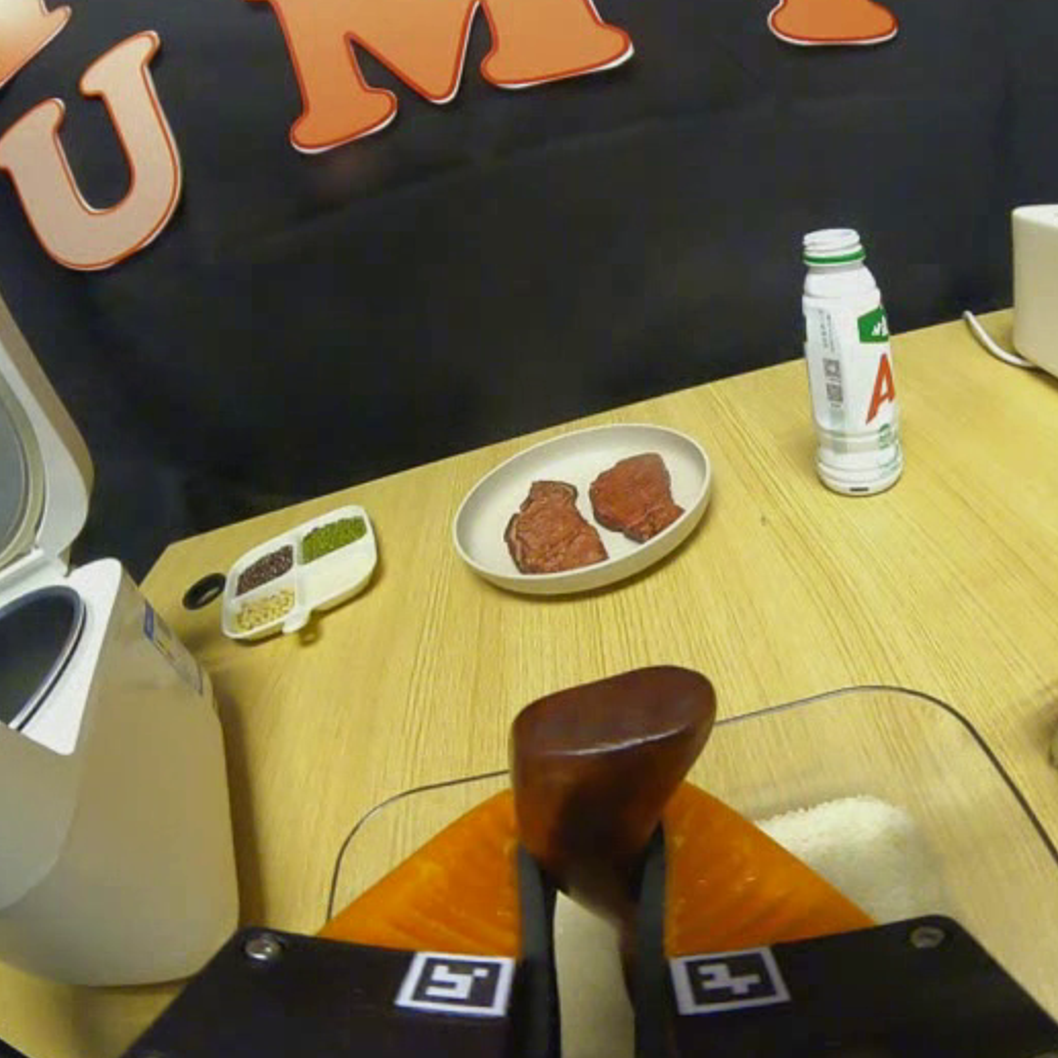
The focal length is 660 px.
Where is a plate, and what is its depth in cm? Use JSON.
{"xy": [565, 459], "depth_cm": 55.2}
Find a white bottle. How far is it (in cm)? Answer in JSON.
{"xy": [848, 320], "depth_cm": 35.0}
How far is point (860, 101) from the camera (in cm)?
52.7
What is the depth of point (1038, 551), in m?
0.317
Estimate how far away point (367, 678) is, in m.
0.405
